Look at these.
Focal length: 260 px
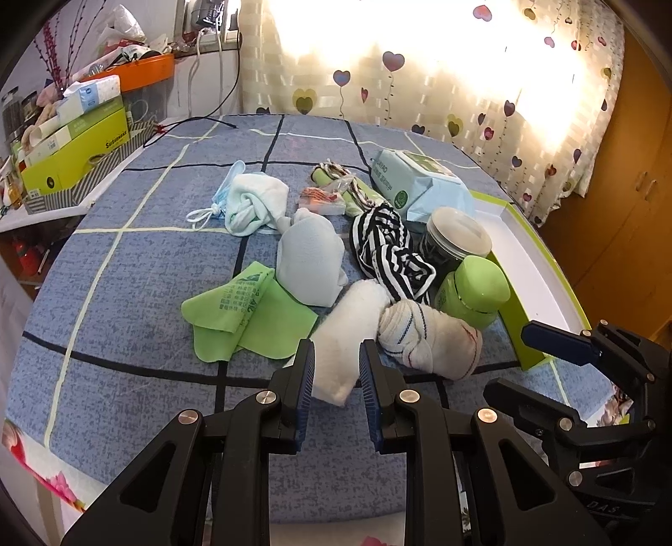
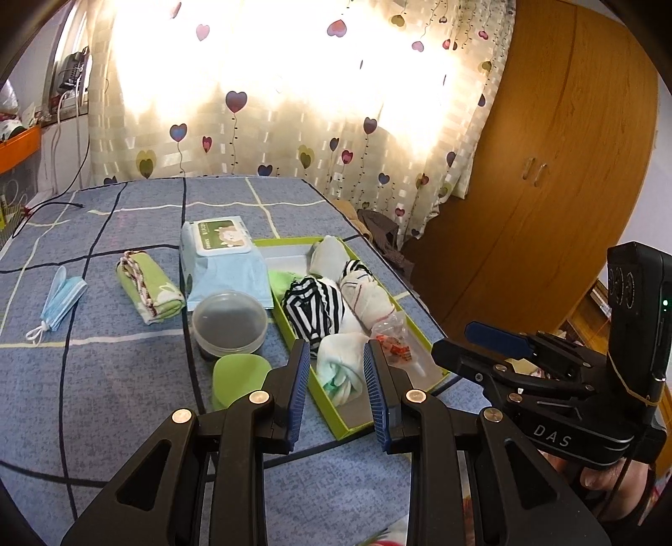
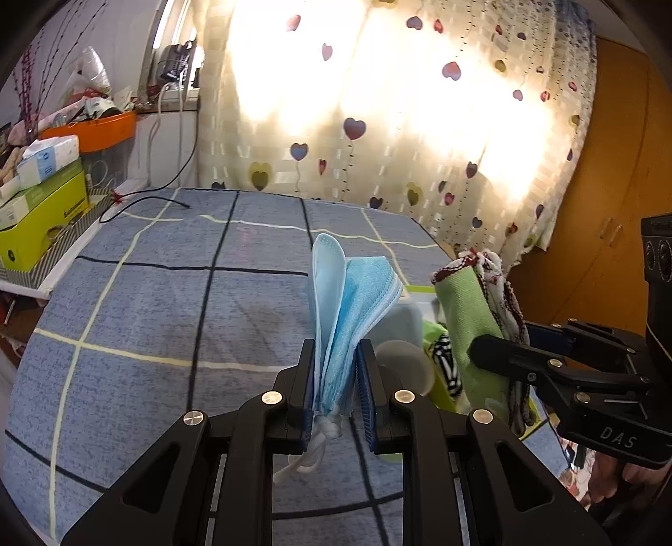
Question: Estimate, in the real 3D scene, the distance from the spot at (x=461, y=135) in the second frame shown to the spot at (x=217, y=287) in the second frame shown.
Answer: 98.5 cm.

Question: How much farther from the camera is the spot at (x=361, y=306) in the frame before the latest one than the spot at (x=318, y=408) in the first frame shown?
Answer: 14.9 cm.

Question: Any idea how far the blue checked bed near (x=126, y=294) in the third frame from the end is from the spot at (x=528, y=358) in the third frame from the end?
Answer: 38.9 cm.

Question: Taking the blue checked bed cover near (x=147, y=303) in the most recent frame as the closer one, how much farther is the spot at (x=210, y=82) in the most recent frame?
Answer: 11.9 cm.

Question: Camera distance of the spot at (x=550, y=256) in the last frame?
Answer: 79.8 cm.

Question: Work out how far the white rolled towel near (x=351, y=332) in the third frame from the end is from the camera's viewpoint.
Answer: 17.6 cm.

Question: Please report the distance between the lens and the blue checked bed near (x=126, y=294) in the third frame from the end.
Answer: 18.2 cm.

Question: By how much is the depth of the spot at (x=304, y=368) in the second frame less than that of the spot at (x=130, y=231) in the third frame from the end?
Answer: 12.3 cm.

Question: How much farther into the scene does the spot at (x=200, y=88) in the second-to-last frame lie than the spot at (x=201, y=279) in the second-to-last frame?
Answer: 21.0 cm.

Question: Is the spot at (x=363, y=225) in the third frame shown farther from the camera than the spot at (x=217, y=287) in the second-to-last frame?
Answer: Yes.

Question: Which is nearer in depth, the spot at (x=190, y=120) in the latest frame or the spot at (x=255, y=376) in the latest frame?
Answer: The spot at (x=255, y=376) in the latest frame.

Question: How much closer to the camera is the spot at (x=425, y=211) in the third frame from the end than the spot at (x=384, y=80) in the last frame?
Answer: 25.5 cm.

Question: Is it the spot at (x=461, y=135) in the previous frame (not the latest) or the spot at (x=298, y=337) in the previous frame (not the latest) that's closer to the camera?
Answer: The spot at (x=298, y=337) in the previous frame (not the latest).

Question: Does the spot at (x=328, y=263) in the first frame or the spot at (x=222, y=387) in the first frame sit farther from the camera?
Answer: The spot at (x=328, y=263) in the first frame.

